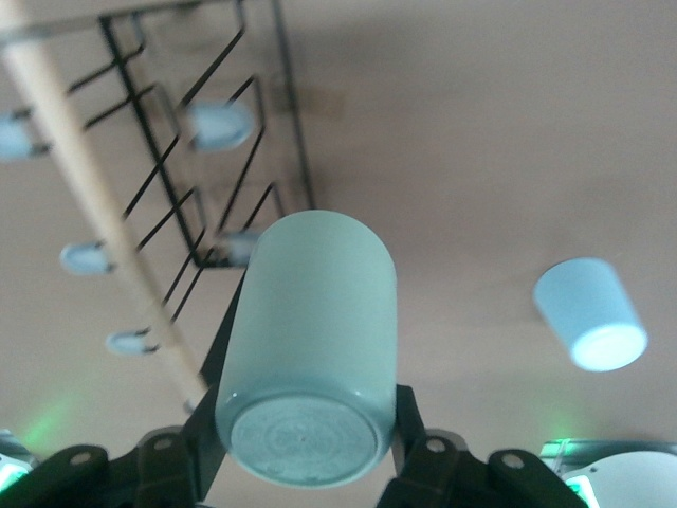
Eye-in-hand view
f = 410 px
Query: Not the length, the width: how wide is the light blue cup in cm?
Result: 6.7 centimetres
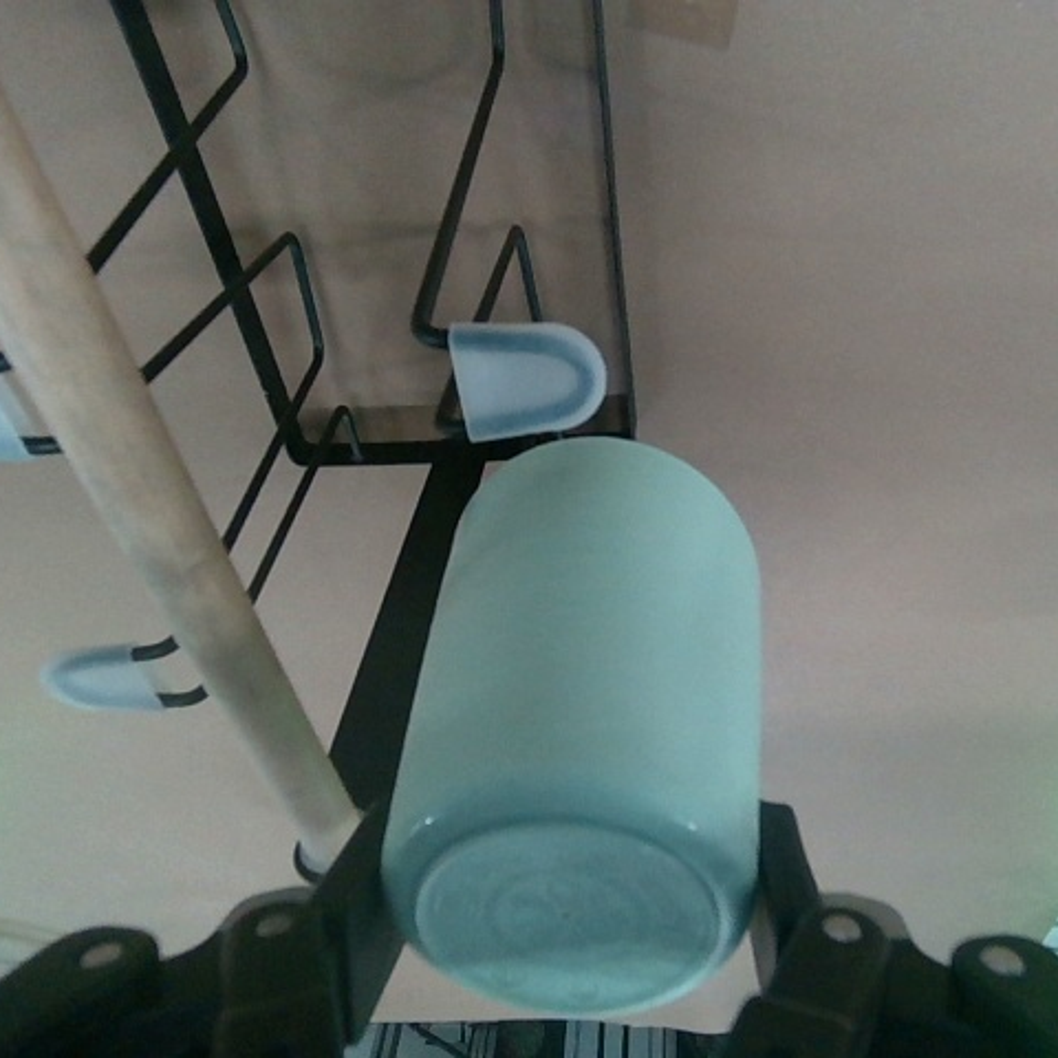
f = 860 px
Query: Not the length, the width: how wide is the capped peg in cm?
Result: 2.4 centimetres
